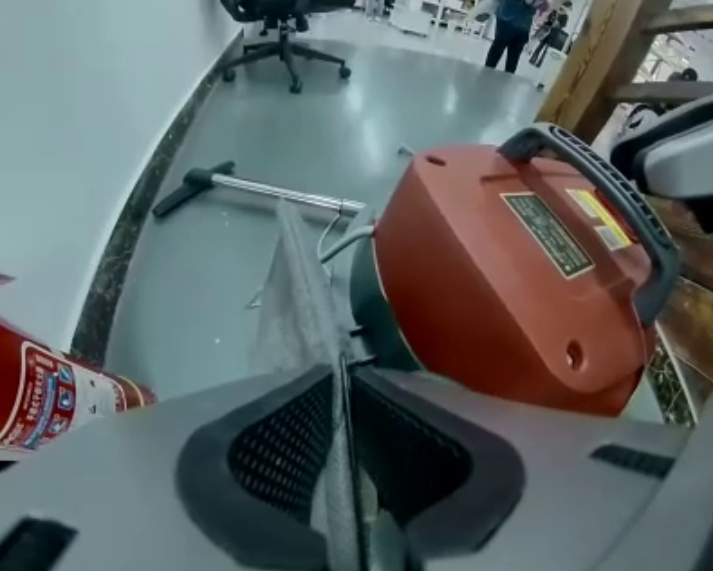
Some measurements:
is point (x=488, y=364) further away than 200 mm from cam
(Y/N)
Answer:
N
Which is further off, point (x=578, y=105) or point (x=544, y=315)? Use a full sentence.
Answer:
Seen from the camera, of point (x=578, y=105) and point (x=544, y=315) the further one is point (x=578, y=105).
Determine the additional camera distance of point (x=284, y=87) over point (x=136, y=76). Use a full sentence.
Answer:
Point (x=284, y=87) is farther from the camera than point (x=136, y=76) by 637 mm.
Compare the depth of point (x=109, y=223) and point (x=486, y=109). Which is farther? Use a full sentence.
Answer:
Looking at point (x=109, y=223) and point (x=486, y=109), the one further back is point (x=486, y=109).
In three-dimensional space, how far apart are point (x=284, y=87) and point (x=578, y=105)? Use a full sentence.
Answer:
distance from point (x=284, y=87) to point (x=578, y=105) is roughly 1204 mm
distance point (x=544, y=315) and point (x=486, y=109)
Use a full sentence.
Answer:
The straight-line distance between point (x=544, y=315) and point (x=486, y=109) is 1806 mm.
